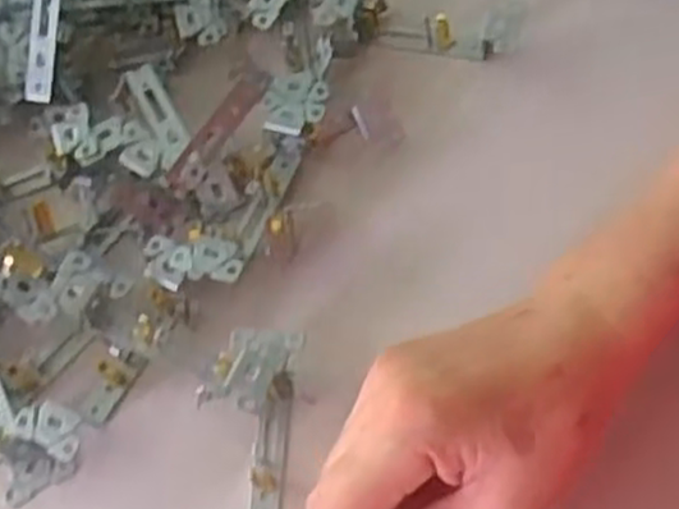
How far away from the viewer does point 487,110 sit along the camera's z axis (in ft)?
1.561

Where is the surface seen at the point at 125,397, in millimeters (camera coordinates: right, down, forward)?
(-96, 65, 435)

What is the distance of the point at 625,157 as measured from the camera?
450 mm

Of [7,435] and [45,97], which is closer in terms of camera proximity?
[7,435]

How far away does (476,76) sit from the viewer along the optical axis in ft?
1.602

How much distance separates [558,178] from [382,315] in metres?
0.111

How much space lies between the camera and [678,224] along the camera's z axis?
1.167ft

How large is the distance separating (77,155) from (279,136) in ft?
0.325

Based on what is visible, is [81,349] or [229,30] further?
[229,30]

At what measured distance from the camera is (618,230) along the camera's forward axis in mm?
366

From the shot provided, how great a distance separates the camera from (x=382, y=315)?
1.475 feet

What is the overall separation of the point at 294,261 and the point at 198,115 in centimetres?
10.3

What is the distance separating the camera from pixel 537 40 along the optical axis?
485mm

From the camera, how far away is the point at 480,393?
320 mm

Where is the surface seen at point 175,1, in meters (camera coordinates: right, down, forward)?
(-0.085, -0.133, 0.511)

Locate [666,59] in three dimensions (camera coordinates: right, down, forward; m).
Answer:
(0.167, -0.099, 0.464)

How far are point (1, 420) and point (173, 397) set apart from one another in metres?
0.072

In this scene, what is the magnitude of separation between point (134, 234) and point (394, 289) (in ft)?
0.413

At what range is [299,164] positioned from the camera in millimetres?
474

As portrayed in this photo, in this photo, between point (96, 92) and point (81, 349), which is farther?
point (96, 92)

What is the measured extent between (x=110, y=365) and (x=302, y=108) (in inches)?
6.04
